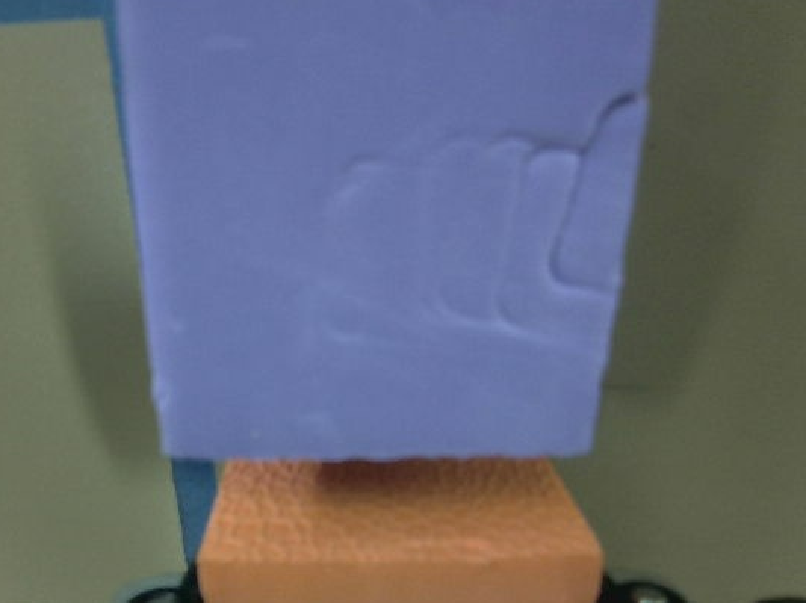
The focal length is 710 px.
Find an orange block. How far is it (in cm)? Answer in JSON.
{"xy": [401, 591], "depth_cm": 10.5}
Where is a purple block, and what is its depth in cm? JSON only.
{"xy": [384, 185], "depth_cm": 8.3}
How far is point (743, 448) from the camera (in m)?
0.164
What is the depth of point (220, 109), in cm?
8.0
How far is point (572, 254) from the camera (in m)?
0.086
